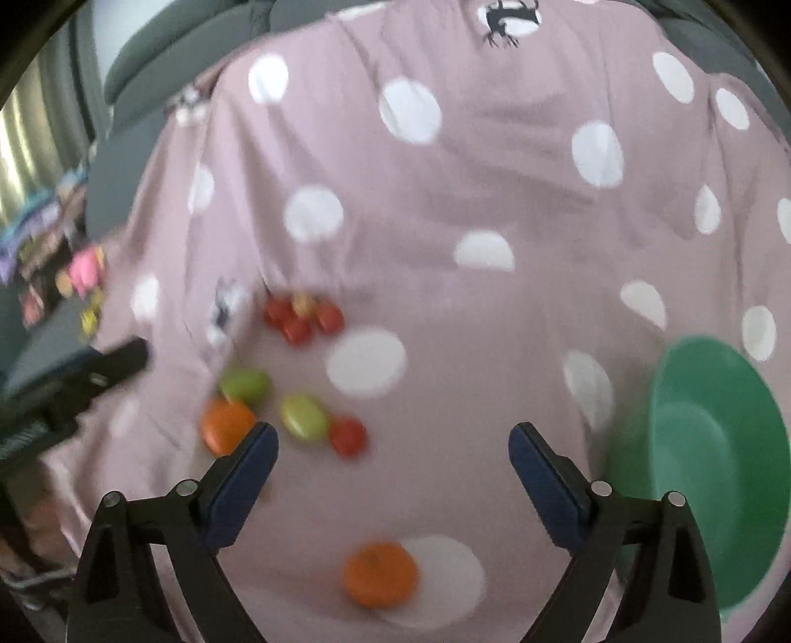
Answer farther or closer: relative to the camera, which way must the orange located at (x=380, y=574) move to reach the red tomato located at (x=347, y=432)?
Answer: Farther
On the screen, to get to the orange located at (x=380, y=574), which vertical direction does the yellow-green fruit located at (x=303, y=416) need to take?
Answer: Down
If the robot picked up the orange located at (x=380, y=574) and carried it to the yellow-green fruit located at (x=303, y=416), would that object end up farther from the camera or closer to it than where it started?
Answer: Farther
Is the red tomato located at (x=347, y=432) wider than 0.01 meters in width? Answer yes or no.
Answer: Yes
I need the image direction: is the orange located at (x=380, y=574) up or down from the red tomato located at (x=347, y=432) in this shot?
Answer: Down
